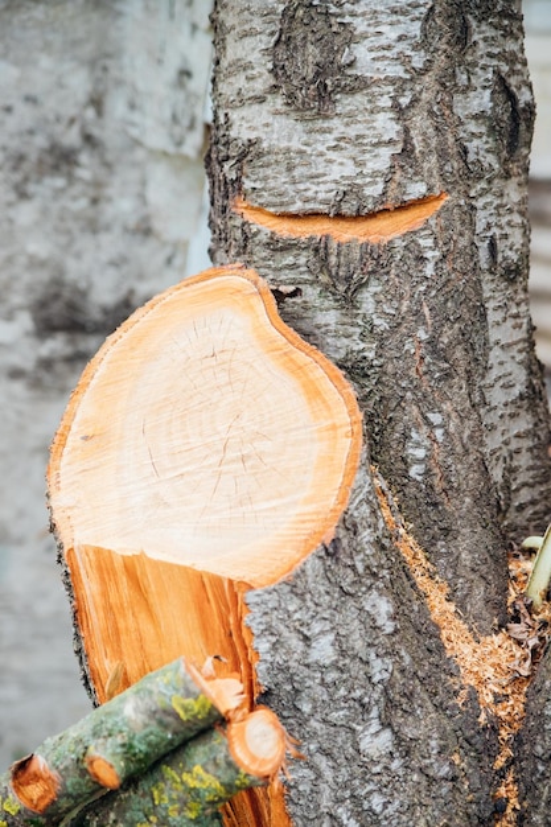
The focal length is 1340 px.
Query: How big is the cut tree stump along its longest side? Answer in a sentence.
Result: The actual length of the cut tree stump is close to 336 mm.
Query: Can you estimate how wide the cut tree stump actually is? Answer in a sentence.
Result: Measured across, the cut tree stump comes to 182 mm.
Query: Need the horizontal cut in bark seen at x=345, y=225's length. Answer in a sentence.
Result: From one end to the other, the horizontal cut in bark seen at x=345, y=225 is roughly 135 mm.
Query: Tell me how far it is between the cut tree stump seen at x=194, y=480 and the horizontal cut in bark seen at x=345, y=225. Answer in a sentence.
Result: Measured in 3D, the distance from the cut tree stump seen at x=194, y=480 to the horizontal cut in bark seen at x=345, y=225 is 210 mm.
